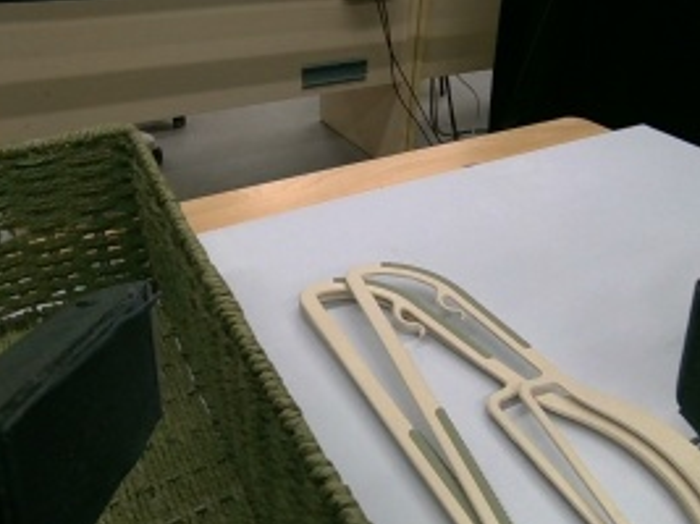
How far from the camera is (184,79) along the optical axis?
144.2 centimetres

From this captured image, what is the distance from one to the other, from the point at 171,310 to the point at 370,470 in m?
0.152

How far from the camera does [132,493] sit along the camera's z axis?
0.876ft

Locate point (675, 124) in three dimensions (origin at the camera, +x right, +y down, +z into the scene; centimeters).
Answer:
(66.7, -28.2, 115.1)

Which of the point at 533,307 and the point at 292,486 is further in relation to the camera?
the point at 533,307

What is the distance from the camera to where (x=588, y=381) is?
0.346 m

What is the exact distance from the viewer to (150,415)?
3.43 inches

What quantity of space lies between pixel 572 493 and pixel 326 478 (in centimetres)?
18.3

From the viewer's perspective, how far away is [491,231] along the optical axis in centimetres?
49.0

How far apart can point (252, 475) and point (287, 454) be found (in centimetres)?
7.1

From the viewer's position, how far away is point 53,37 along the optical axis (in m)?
1.259

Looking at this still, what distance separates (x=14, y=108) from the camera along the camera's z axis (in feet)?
4.226

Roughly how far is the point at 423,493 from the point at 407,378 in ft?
0.248

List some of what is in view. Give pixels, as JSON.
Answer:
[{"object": "basket", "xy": [197, 297]}, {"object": "hangers", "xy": [530, 383]}]

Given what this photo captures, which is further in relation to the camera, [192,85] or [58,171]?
[192,85]

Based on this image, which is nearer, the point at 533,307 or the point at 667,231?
the point at 533,307

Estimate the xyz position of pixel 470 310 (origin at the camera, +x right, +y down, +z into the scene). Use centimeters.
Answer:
(8.4, 3.4, 39.3)

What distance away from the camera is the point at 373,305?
0.382 metres
